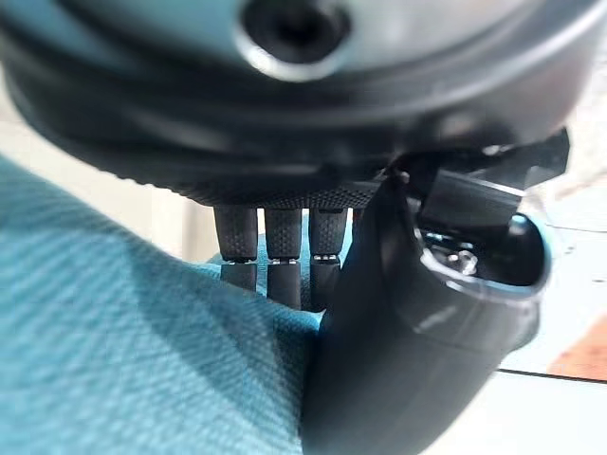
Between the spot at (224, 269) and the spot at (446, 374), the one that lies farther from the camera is the spot at (224, 269).
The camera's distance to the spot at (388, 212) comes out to 2.5 inches.
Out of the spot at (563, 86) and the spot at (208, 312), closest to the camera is the spot at (563, 86).
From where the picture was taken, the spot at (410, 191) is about 2.6 inches away.
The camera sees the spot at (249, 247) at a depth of 5.1 inches.
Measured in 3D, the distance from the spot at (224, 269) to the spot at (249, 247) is 0.6 inches.
